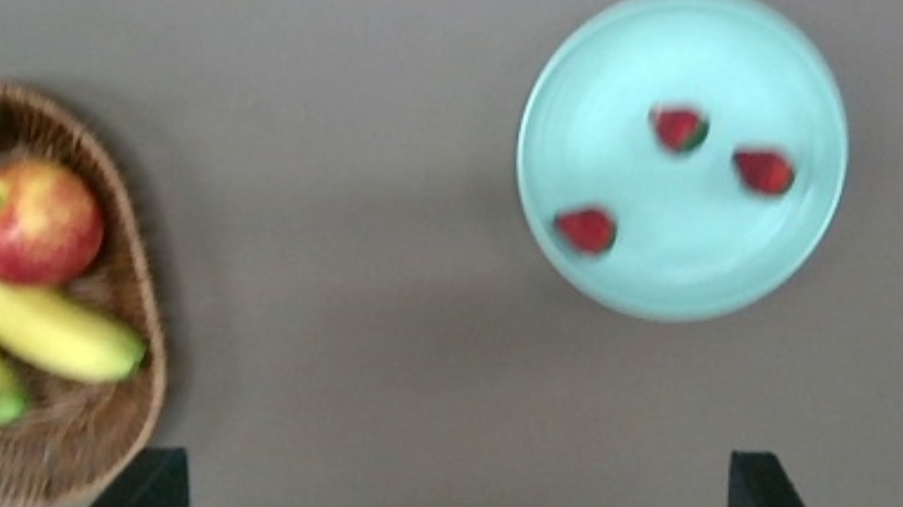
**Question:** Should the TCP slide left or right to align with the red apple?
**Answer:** left

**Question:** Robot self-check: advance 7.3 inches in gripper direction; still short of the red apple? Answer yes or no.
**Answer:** yes

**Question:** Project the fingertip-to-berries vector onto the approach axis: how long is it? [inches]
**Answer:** 15.2 inches

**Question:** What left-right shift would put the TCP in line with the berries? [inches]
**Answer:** right: 2.0 inches

